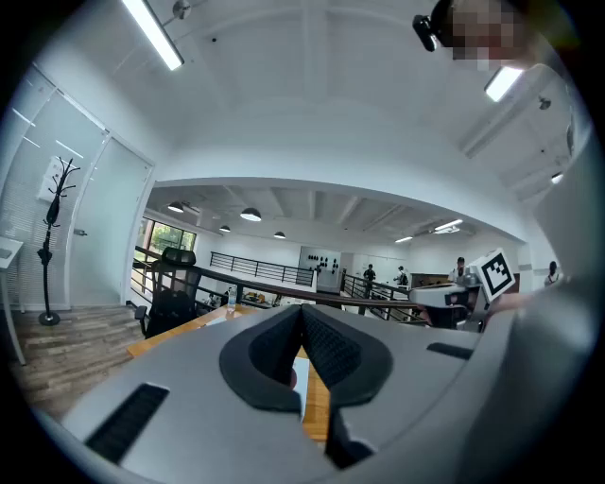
Input: depth from camera for the surface at (292, 154)
Use meters. Leave out the unit.
Output: 1.56
Input: How much is the distance from the surface at (233, 132) to the surface at (208, 252)? Use meters. Leave out the unit.
Output: 6.78
Input: Estimate the camera's range to the surface at (296, 140). Use meters. Leave out the unit.
Output: 1.60
Input: closer to camera: the surface at (233, 132) or the surface at (346, 223)?
Output: surface at (233, 132)
